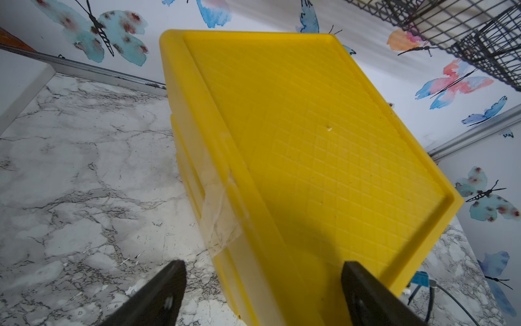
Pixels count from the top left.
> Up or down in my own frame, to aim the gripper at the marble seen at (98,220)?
down
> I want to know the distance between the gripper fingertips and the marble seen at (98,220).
27.2 centimetres
